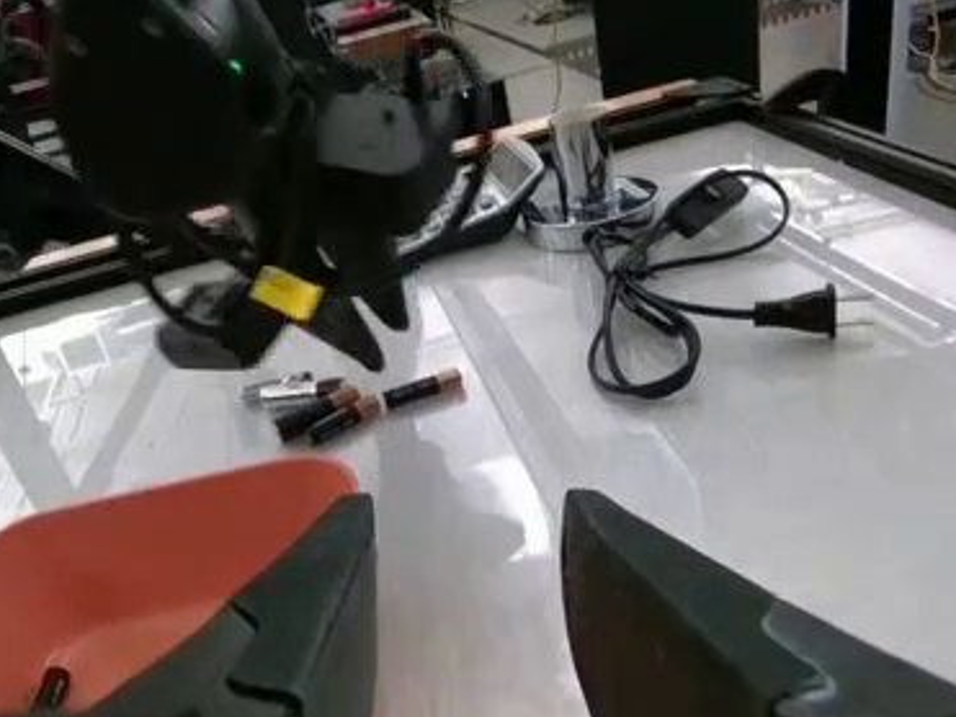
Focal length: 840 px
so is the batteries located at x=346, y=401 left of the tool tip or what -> yes
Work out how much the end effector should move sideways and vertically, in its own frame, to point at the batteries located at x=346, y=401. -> It's 1.5 in to the left and 3.9 in down.
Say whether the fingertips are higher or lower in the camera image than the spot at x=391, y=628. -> The fingertips are higher in the camera image.
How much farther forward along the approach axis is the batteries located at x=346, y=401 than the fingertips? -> 12.4 in along the approach axis.
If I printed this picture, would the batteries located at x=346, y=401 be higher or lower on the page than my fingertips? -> In the picture, the batteries located at x=346, y=401 appears higher than the fingertips.
